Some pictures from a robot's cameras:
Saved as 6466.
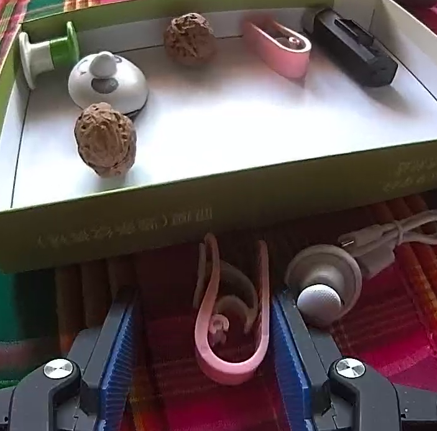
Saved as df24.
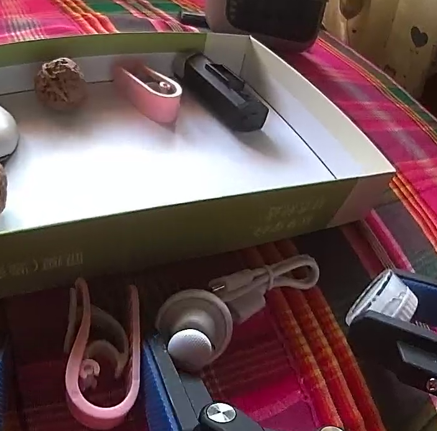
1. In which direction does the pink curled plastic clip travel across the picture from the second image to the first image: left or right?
right
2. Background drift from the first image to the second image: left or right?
left
